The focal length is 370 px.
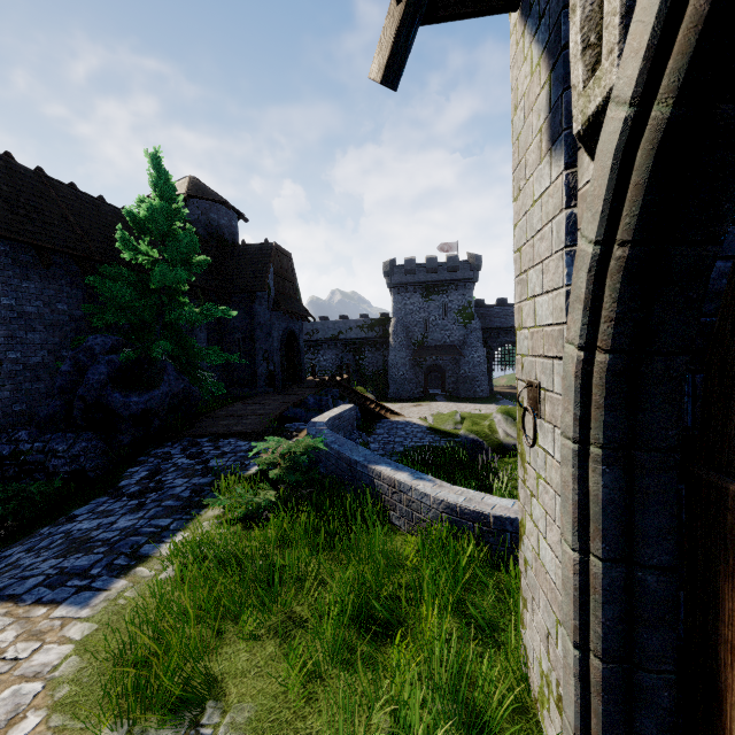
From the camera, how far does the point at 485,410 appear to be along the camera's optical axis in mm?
33906

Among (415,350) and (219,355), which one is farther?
(415,350)

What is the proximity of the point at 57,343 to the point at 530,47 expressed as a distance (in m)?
14.4

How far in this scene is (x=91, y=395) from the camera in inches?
365

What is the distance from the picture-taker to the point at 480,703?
2617mm

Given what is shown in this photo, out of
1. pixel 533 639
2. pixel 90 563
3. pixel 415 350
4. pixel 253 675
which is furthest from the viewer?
pixel 415 350

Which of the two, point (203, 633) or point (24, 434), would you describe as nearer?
point (203, 633)

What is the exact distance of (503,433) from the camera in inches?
691

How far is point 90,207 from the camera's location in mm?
14352

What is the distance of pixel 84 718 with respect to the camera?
2.69m

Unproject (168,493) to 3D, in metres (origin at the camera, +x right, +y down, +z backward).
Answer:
(-3.77, 2.38, -6.95)

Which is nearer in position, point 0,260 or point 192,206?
point 0,260

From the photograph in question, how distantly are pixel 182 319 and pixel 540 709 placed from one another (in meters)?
12.2

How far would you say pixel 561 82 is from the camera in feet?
5.88

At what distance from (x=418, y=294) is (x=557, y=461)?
4467 cm

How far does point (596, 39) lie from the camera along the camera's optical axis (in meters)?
1.38

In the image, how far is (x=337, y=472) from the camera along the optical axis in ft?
23.5

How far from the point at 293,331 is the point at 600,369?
24.5m

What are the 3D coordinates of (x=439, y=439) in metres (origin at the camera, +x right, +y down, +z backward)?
(3.38, 3.38, -17.28)

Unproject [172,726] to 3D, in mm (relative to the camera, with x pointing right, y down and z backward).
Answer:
(-1381, 2546, -2607)

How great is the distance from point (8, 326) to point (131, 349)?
10.7ft

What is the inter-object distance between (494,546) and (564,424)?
3495 millimetres

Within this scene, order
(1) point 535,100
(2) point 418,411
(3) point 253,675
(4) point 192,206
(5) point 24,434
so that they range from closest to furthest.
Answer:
1. (1) point 535,100
2. (3) point 253,675
3. (5) point 24,434
4. (4) point 192,206
5. (2) point 418,411
